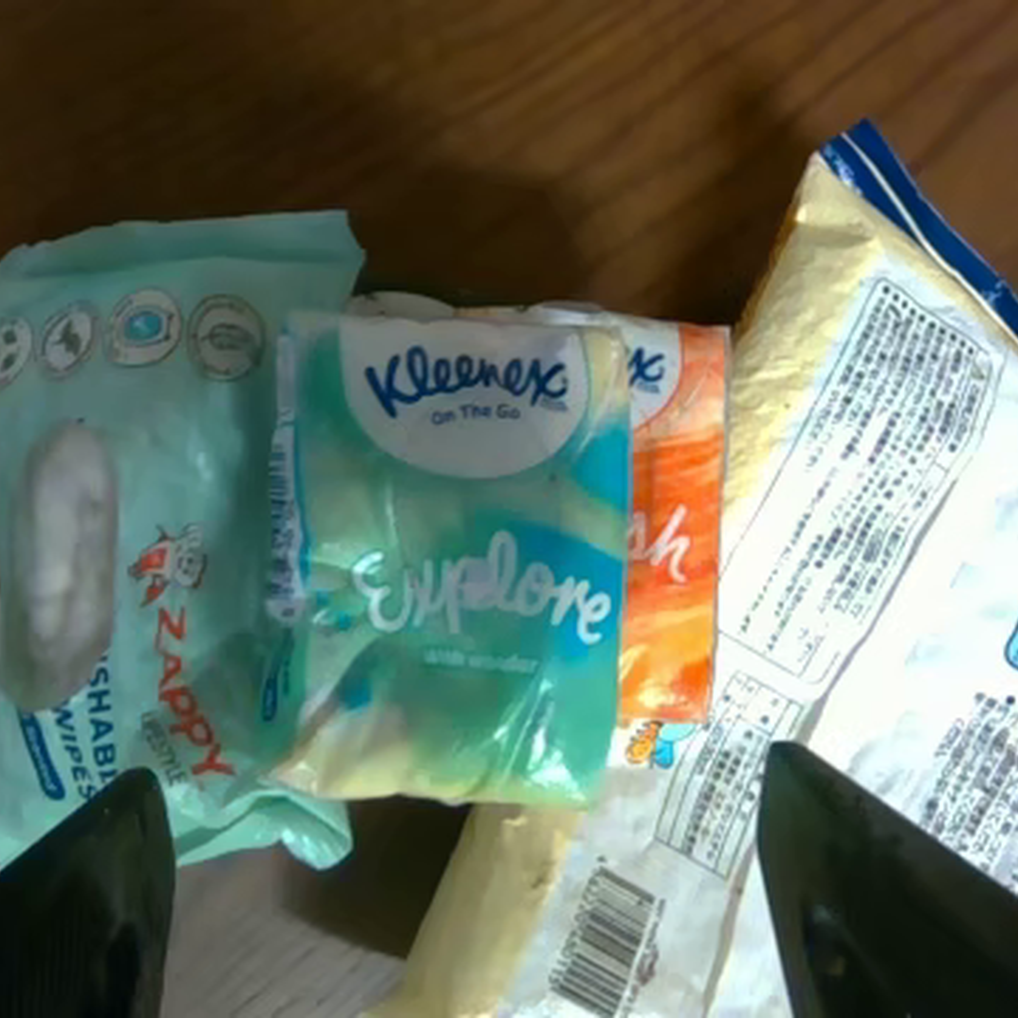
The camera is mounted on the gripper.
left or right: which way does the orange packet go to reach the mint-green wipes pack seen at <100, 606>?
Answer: Left.
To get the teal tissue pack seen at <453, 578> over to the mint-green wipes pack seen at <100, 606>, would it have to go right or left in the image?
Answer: Left.
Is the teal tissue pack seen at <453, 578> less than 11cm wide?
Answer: Yes.
